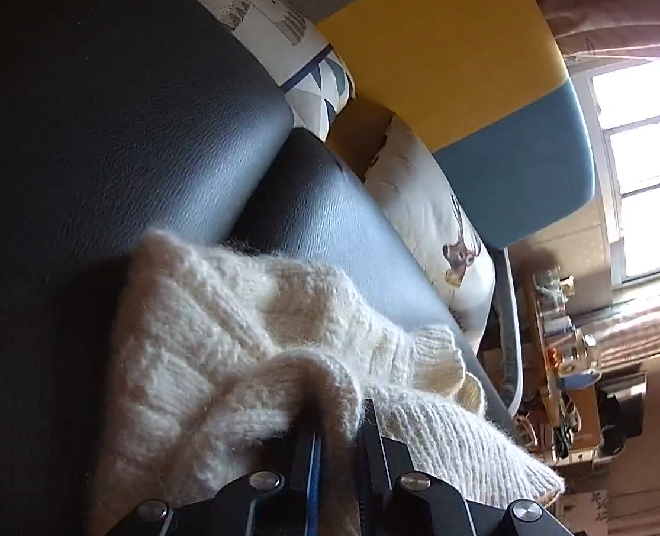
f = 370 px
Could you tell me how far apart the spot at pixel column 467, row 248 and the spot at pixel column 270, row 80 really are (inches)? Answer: 24
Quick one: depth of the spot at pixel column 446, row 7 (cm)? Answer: 55
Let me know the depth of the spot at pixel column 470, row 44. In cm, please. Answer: 60
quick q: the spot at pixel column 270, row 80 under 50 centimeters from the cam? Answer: Yes.
